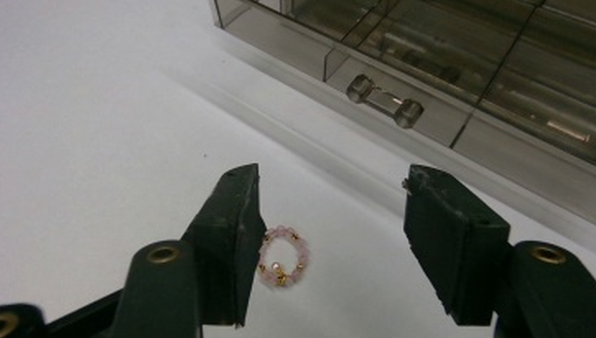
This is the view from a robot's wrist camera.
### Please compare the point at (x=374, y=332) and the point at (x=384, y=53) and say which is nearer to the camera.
The point at (x=374, y=332).

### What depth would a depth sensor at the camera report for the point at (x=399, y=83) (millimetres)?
Roughly 155mm.

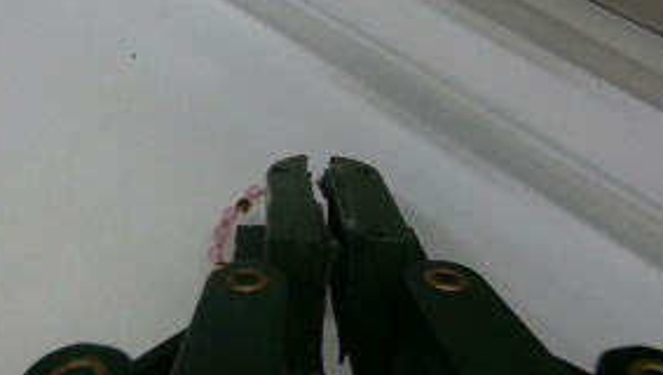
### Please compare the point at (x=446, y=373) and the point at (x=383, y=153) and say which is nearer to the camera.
The point at (x=446, y=373).

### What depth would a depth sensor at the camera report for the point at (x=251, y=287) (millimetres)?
Roughly 68mm.

